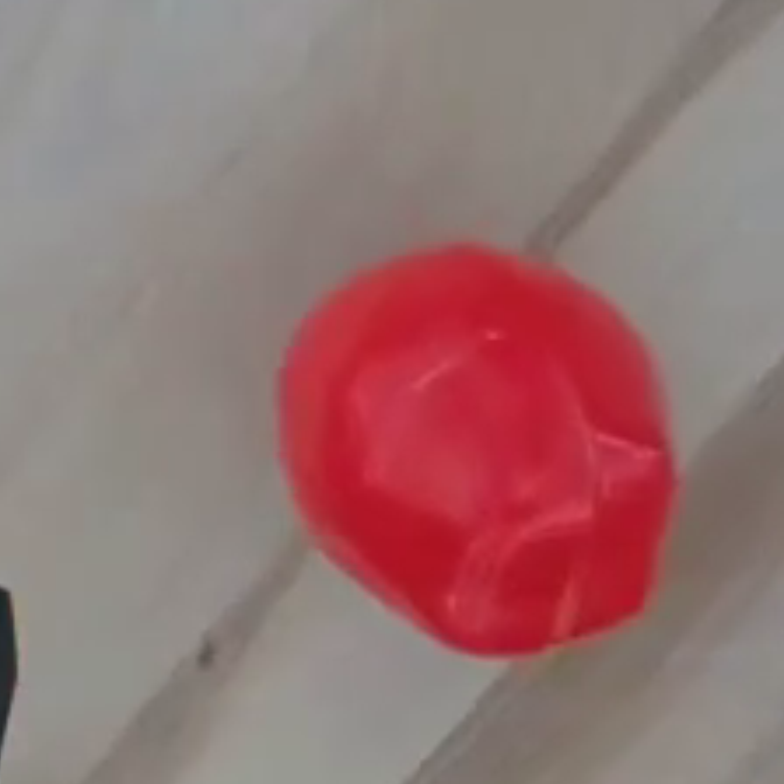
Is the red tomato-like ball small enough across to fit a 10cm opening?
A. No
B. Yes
B

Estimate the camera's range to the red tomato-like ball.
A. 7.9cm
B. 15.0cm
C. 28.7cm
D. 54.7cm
B

